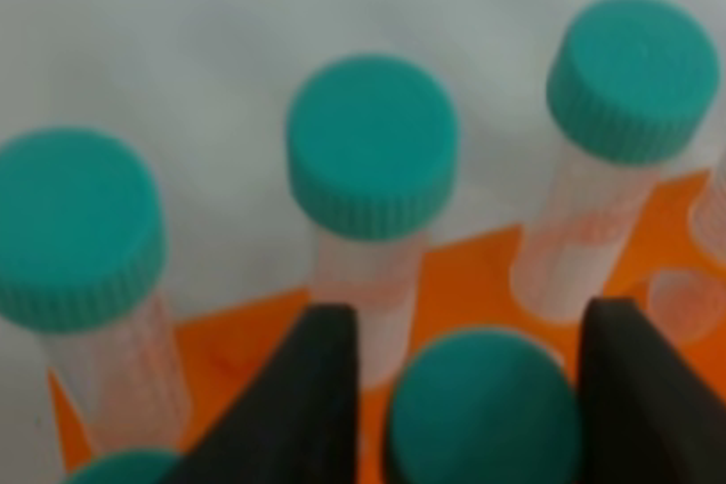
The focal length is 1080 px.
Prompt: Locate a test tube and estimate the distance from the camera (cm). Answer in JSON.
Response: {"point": [483, 427], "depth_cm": 11}

